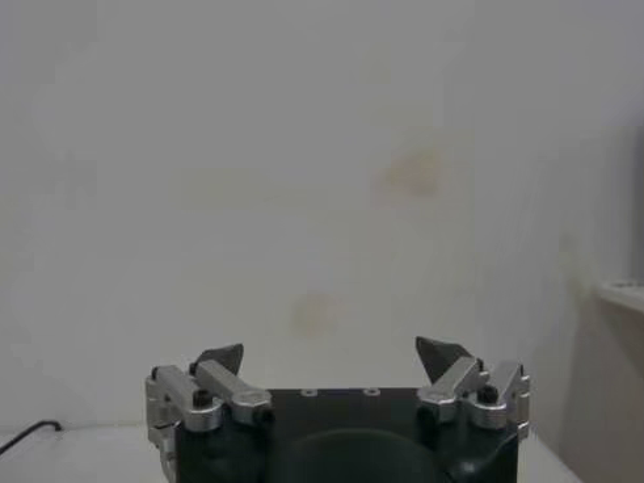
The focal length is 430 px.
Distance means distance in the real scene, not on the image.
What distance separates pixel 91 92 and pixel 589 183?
2.199ft

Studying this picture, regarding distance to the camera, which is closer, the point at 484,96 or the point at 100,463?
the point at 100,463

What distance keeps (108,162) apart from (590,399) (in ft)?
2.467

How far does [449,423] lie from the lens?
0.144 m

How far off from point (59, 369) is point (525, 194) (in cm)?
67.9

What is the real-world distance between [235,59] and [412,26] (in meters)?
0.230

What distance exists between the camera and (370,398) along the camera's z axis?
156 millimetres

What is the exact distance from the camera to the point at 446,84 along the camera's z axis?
57.0 cm

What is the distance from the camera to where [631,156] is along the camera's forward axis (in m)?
0.600

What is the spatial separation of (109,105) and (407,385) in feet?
1.792

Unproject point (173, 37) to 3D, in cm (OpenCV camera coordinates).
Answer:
(-18.6, -25.5, 53.7)

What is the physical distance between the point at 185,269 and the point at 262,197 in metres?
0.141

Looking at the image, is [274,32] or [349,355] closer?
[274,32]

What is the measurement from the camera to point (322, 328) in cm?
59.3

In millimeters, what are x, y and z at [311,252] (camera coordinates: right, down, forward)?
(-14, 15, 581)

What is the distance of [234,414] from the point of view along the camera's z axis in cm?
14.4

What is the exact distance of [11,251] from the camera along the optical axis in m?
0.554

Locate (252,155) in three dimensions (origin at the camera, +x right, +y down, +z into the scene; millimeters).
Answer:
(-91, -111, 561)

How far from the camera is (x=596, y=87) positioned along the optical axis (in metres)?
0.586

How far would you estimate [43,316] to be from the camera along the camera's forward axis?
56.5cm
